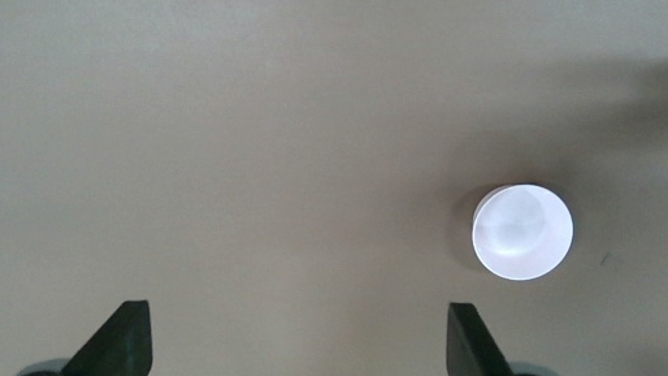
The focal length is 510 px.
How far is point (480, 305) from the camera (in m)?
0.660
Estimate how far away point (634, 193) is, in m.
0.628
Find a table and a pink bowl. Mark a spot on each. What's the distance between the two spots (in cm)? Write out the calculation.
Table: pixel (299, 327), depth: about 67.2 cm
Pink bowl: pixel (521, 233), depth: about 63.9 cm
Gap across the image: about 31.4 cm
Depth gap = 67.2 - 63.9 = 3.3 cm
Straight-line distance = sqrt(gap across the image^2 + depth gap^2) = sqrt(31.4^2 + 3.3^2) = 31.6 cm
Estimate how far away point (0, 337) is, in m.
0.689
